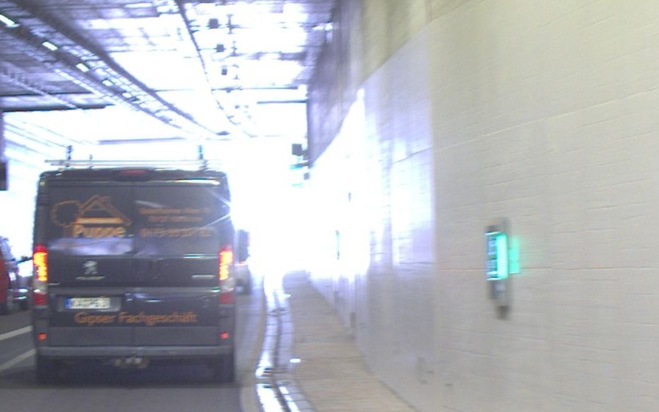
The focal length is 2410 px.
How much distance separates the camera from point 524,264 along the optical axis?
1535cm

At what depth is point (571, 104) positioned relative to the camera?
46.2ft

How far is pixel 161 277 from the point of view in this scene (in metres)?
23.1

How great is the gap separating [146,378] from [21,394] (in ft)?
8.35

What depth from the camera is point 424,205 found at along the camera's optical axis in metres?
20.5

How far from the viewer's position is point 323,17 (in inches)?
1635

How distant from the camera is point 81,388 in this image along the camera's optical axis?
77.4ft

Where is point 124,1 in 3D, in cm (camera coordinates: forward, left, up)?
(3752, 318, 316)

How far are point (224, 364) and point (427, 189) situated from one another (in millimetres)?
4036

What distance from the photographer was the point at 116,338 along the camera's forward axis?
23.0 meters

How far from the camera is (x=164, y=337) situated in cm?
2311

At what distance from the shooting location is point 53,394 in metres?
22.6

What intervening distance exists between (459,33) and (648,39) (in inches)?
214

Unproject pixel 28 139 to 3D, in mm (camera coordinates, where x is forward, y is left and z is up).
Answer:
(70133, 8773, 1915)

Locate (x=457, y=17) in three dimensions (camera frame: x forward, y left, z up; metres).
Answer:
(17.77, -0.94, 1.37)

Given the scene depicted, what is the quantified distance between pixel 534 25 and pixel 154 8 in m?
24.3

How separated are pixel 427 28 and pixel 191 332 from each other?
14.8 feet
